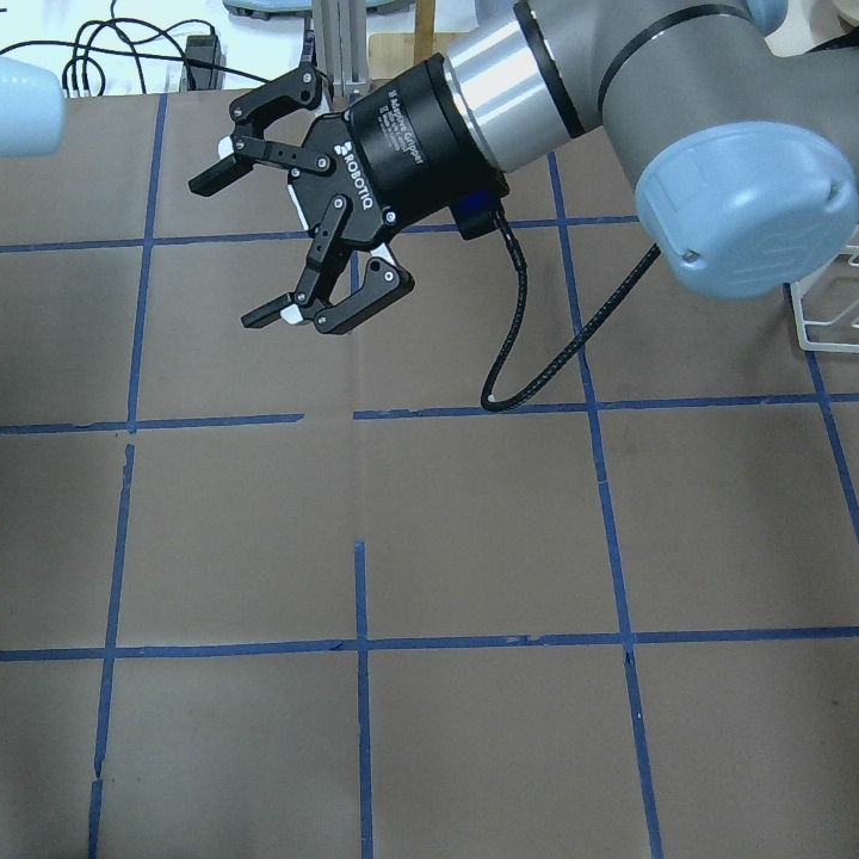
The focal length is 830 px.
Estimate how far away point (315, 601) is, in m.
0.803
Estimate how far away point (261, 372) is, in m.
0.909
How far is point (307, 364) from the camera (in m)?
0.911
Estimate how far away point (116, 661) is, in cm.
79.0
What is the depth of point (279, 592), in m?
0.808
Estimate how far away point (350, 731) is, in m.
0.755
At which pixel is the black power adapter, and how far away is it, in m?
(203, 67), 1.185 m
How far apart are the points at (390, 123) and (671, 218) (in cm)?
16.0
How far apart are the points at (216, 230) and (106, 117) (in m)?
0.249
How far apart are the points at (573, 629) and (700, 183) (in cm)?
53.8
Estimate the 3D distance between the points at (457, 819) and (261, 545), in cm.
30.5
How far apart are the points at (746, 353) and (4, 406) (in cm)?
80.3
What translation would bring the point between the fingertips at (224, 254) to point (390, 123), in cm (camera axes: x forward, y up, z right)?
-8.7, 5.0, 9.8
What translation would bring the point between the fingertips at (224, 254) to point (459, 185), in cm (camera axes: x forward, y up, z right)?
-7.5, 2.1, 13.6
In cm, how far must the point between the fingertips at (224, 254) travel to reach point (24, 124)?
17.0
